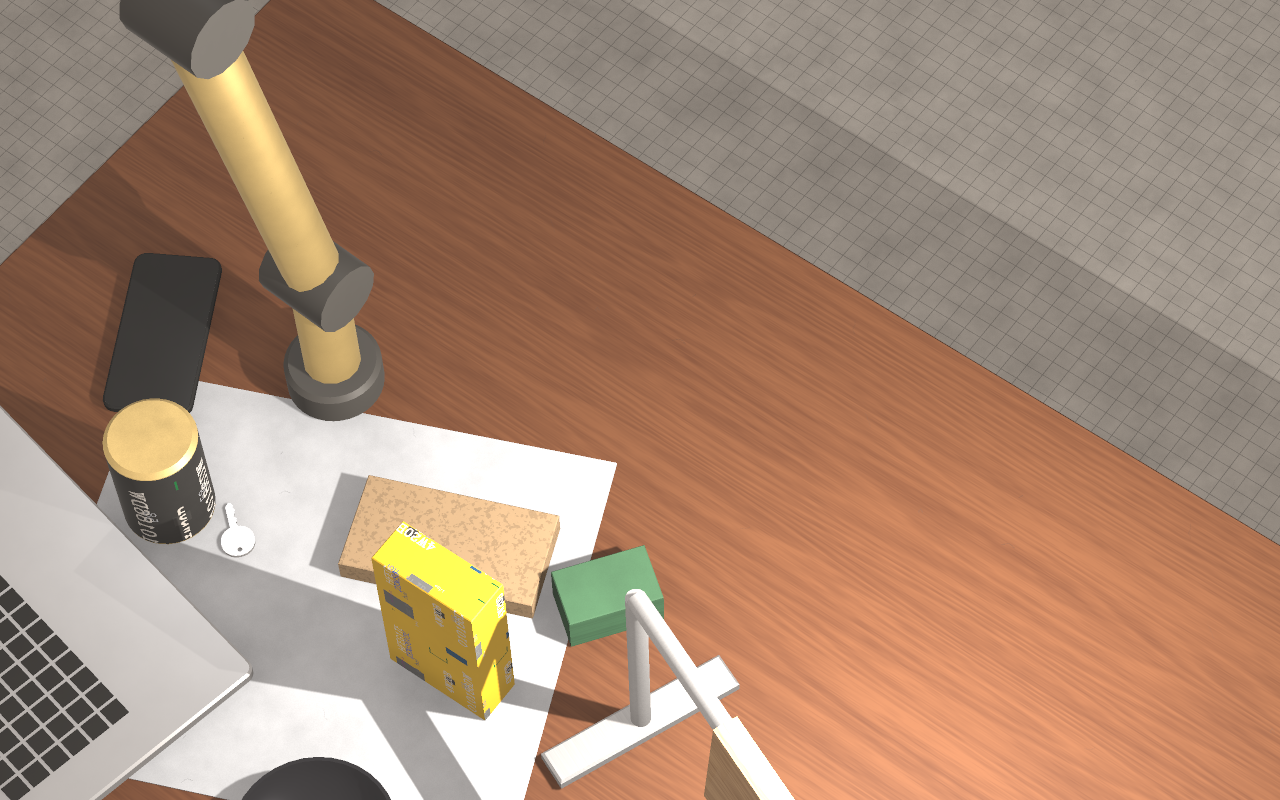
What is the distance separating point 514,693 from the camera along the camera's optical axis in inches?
95.52

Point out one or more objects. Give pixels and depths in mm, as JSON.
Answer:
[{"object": "block", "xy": [603, 593], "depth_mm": 2427}, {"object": "phone", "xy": [163, 330], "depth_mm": 2596}]

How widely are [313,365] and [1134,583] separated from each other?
67.6 centimetres

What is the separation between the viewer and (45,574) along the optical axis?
8.118 ft

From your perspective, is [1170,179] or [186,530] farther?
[1170,179]

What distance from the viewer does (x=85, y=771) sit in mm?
2385

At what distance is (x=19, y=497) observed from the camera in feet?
8.24

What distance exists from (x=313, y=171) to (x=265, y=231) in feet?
1.21

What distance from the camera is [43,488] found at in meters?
2.52

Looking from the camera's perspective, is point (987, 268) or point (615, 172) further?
point (987, 268)

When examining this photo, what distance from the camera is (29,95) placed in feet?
11.96

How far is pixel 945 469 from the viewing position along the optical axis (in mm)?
2525

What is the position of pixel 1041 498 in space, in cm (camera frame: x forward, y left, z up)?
(250.9, -32.2, -7.9)

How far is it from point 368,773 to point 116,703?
21.0 centimetres

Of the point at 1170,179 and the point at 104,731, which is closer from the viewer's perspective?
the point at 104,731

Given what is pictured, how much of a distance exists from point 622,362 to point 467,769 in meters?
0.38

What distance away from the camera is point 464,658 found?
2338 mm

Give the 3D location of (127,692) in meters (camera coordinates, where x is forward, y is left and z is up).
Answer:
(2.419, 0.396, -0.226)
